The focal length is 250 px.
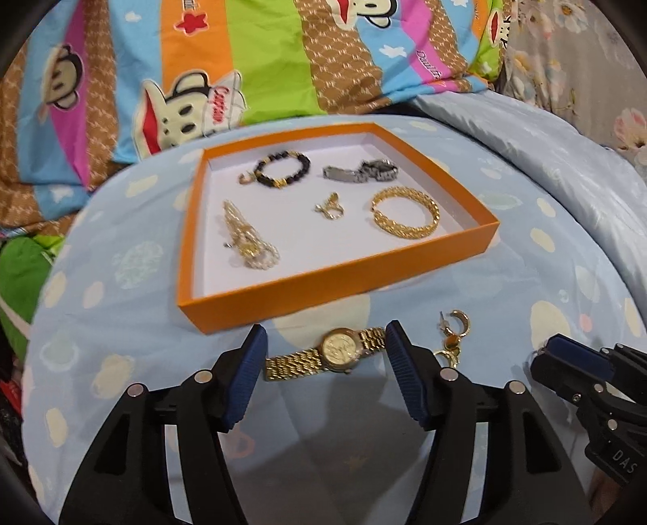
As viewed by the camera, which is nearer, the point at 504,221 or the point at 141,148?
the point at 504,221

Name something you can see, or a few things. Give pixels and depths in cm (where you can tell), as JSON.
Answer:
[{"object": "colourful monkey-print quilt", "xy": [243, 69], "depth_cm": 33.0}, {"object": "gold bangle", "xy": [407, 216]}, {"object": "gold watch", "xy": [340, 349], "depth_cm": 11.9}, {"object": "silver watch", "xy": [362, 172], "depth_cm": 22.1}, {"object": "small gold charm", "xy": [330, 210], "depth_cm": 19.7}, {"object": "orange tray", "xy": [324, 279], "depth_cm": 12.1}]

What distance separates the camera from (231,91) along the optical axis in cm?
34.2

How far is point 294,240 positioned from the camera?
6.91 inches

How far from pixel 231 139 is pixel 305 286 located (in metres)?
0.302

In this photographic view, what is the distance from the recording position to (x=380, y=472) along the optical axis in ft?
0.263

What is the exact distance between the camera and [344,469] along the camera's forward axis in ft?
0.271

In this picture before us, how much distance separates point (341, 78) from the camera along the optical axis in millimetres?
378

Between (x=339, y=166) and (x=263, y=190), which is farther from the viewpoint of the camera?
(x=339, y=166)

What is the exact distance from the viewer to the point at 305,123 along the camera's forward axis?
34.4cm

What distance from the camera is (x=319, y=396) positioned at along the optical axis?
107 millimetres

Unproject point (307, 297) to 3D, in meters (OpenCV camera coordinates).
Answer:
(-0.008, 0.018, 0.127)

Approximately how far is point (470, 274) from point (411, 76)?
51.6 centimetres

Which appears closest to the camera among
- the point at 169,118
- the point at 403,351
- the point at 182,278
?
the point at 403,351

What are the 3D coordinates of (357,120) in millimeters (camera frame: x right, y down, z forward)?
(56, -232, 358)

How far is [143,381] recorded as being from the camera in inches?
4.13

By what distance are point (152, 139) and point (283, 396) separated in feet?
1.454

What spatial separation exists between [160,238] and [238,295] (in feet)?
0.423
